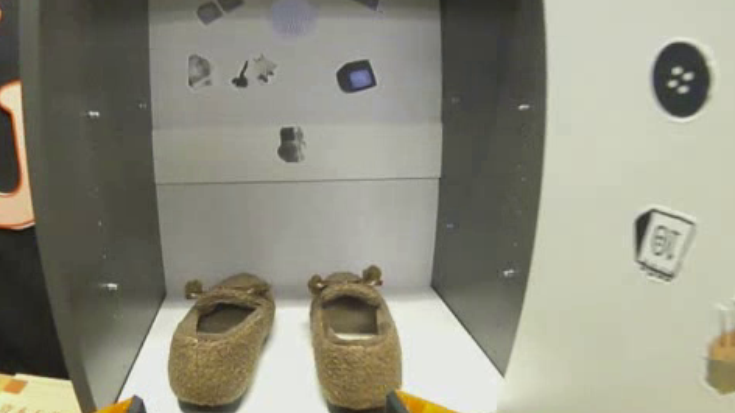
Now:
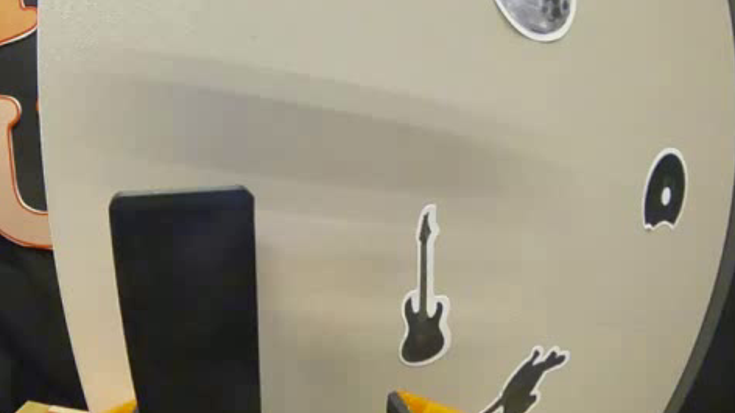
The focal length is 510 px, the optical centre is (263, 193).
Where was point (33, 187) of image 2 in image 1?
[2, 172]
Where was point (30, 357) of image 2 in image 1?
out of view
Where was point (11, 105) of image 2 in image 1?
out of view
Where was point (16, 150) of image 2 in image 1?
out of view
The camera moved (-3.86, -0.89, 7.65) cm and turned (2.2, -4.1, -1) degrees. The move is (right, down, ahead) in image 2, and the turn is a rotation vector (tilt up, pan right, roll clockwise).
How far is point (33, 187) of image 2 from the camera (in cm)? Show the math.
Same point in image 1: (2, 172)
Lens distortion: too large to triangulate
Depth: about 76.4 cm
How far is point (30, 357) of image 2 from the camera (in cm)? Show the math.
Same point in image 1: out of view, so can't triangulate
Depth: about 86.1 cm
